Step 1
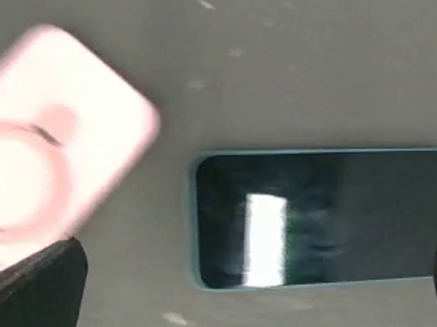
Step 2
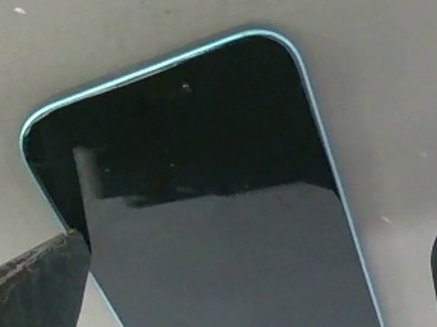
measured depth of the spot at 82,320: 17.5 centimetres
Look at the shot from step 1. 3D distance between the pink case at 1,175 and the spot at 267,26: 15.2 centimetres
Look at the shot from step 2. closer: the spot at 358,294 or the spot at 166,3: the spot at 166,3
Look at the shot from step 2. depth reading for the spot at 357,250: 17.0 centimetres
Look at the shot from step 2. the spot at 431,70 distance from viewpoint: 15.7 centimetres
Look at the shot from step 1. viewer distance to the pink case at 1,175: 29.3 centimetres
